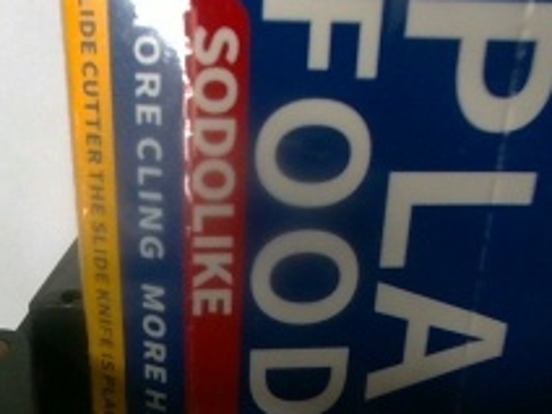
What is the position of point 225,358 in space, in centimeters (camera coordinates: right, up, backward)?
(-0.6, -1.7, -6.5)

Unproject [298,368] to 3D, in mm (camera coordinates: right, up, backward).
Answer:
(2, -19, -66)

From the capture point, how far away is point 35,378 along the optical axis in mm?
66

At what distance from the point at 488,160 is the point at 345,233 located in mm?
16

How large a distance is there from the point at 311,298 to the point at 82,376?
35 millimetres

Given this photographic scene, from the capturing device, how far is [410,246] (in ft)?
0.206

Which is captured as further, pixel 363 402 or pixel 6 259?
pixel 6 259

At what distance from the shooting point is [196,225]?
0.197 feet

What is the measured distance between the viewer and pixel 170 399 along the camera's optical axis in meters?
0.066

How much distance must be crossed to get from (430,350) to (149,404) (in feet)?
0.111

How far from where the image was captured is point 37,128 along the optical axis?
163 millimetres

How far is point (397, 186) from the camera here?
0.198 ft

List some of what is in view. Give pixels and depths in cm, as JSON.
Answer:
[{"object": "box", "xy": [358, 227], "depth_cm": 6.1}]

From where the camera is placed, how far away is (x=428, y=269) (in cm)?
6.4

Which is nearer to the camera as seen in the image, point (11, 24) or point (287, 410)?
point (287, 410)

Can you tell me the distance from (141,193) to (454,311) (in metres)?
0.037

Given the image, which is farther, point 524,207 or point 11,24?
point 11,24

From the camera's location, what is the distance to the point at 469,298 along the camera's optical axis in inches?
2.58
